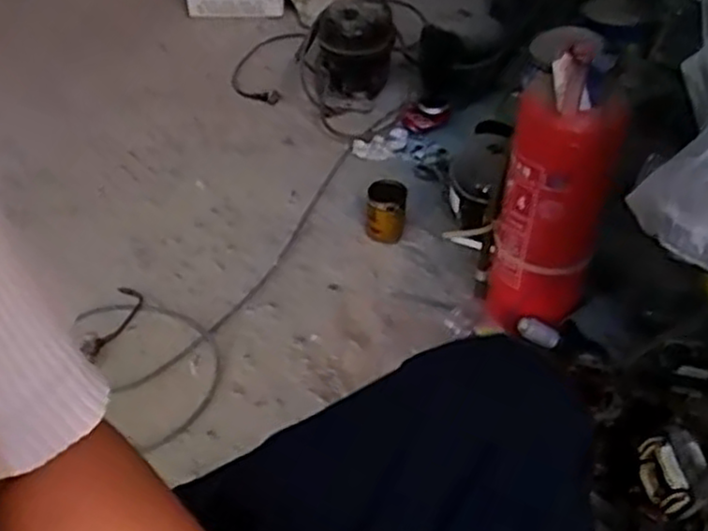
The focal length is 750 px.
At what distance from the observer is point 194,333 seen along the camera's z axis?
1.091 metres

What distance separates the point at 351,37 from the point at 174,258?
0.609m

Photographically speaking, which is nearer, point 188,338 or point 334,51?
point 188,338

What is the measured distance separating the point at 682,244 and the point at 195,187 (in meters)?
0.982

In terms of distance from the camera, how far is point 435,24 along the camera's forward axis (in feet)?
5.062

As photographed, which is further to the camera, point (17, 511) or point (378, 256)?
point (378, 256)

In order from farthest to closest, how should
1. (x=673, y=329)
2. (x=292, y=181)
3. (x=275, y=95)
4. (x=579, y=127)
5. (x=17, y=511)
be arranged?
(x=275, y=95) → (x=292, y=181) → (x=673, y=329) → (x=579, y=127) → (x=17, y=511)

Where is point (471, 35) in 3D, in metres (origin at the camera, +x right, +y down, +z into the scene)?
(0.236, -0.464, 1.528)

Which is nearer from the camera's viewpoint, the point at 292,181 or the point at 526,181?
the point at 526,181

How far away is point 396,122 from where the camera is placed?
1.525 metres

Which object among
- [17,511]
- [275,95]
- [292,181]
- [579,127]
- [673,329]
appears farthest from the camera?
[275,95]

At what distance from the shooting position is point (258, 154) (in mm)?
1477

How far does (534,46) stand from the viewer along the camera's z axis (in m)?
1.433

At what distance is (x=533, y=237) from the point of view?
3.180 feet

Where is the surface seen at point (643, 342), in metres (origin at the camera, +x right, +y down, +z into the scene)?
(0.392, 0.104, 1.024)

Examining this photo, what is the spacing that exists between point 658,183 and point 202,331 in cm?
71.5

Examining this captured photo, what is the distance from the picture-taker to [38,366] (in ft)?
0.871

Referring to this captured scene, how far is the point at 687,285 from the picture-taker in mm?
1152

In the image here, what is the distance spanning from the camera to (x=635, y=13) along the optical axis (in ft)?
4.759

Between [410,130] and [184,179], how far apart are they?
1.500 feet

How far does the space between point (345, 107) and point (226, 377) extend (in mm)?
759

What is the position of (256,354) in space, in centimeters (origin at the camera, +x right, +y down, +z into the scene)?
(-14.0, 12.7, 106.4)

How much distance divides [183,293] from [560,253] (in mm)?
569
